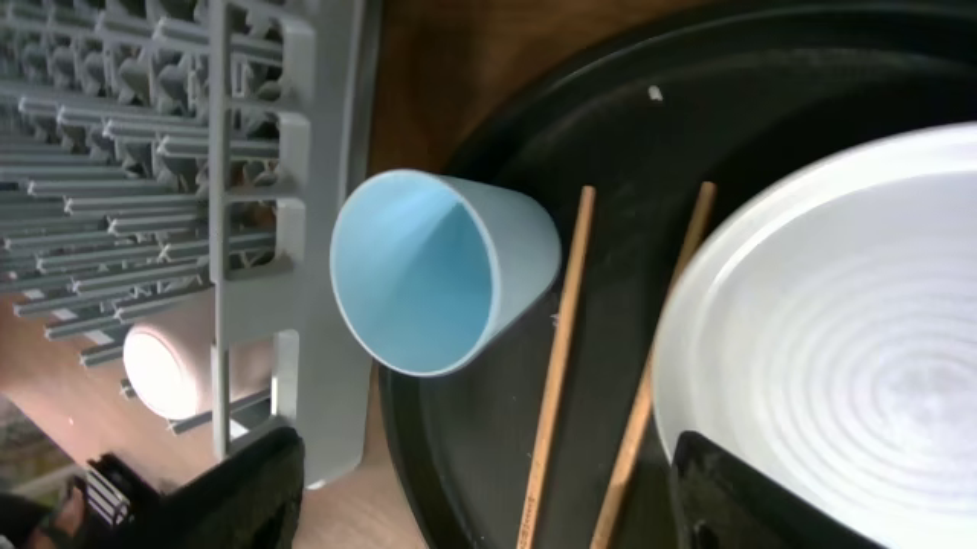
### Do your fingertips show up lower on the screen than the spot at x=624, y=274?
Yes.

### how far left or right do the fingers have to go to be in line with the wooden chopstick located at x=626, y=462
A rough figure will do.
Right by 0.07 m.

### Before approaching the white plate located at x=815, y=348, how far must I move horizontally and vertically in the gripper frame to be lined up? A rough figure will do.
Right by 0.13 m; down by 0.04 m.

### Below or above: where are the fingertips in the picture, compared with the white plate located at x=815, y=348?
Below.

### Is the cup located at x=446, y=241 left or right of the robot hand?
Left.

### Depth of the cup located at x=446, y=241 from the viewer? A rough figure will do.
About 0.24 m.

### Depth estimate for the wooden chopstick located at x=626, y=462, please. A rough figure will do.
About 0.24 m.

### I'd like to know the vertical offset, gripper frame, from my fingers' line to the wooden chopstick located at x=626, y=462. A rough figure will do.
Down by 0.11 m.

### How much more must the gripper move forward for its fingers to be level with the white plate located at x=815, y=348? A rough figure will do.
About 0.09 m.

